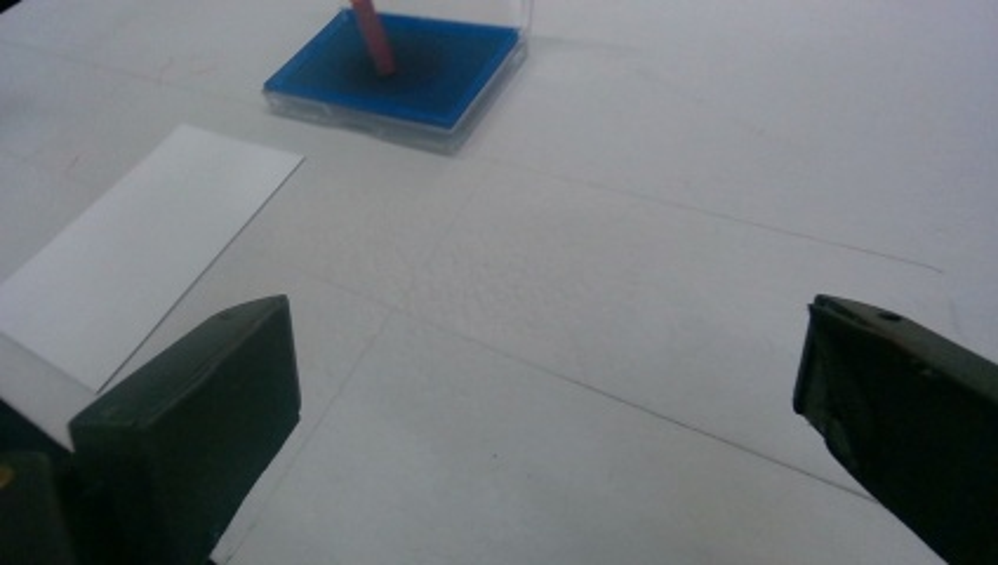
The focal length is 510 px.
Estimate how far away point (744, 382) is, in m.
0.18
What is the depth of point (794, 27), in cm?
27.9
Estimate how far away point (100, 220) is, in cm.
28.4
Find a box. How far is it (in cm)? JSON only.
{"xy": [401, 74], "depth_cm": 28.7}
